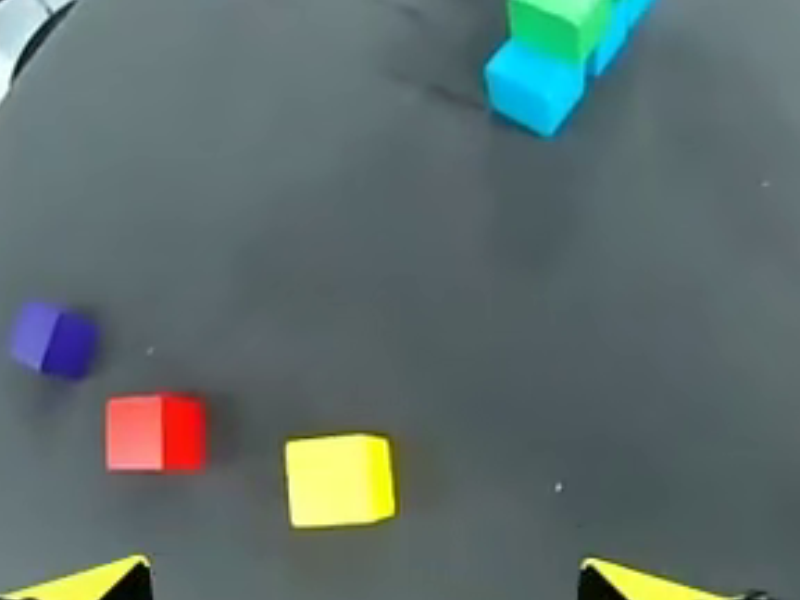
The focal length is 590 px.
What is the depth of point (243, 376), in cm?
24.5
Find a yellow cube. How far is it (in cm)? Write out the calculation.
Position in the image: (340, 476)
Endpoints: (337, 434), (343, 526)
Span in pixels = sqrt((343 - 337)^2 + (526 - 434)^2) = 92 px
True span: about 3.1 cm
Distance from the camera = focal length * true span / span in pixels = 590 * 3.1 / 92 = 19.9 cm
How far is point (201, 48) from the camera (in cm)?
29.1
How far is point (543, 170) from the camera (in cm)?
22.1
